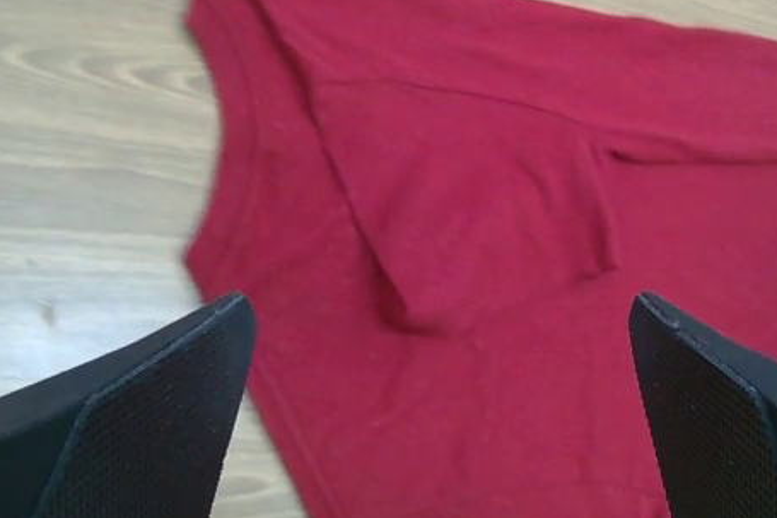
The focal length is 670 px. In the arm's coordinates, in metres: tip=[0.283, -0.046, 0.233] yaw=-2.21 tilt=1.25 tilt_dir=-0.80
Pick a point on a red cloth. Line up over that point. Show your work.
Red cloth: at (463, 170)
Going straight down, the gripper lands at: (267, 390)
Gap right in the image ≈ 0.105 m
Gap up in the image ≈ 0.137 m
Image right, in the arm's axes = (cos(yaw), sin(yaw)) = (cos(-2.21), sin(-2.21)) = (-0.597, -0.803)
Image up, in the arm's axes = (-sin(yaw), cos(yaw)) = (0.803, -0.597)
Move = gap right · image right + gap up · image up = 0.105 · (-0.597, -0.803) + 0.137 · (0.803, -0.597) = (0.047, -0.166) m
Target = tip + move = (0.283, -0.046) + (0.047, -0.166) = (0.330, -0.212) m
Distance to move = √(0.047² + (-0.166)²) = 0.173 m
Lined up before the move (within 0.02 m)? 0.173 ≥ 0.02, so no
